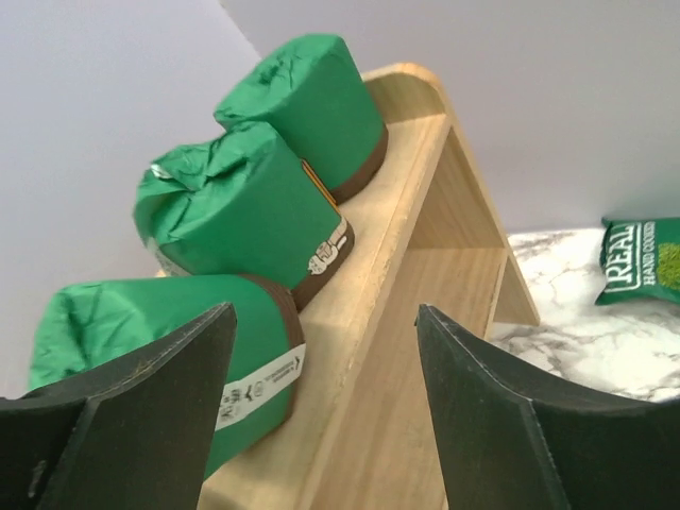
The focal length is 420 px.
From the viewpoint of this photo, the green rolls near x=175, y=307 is 19.7 centimetres away.
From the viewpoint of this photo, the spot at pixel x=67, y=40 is 41.6 centimetres away.
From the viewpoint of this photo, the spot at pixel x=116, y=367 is 8.8 centimetres away.
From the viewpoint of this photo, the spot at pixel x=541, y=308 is 67.5 centimetres away.
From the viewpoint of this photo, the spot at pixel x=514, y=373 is 8.3 centimetres away.
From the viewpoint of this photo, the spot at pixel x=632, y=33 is 45.5 centimetres away.
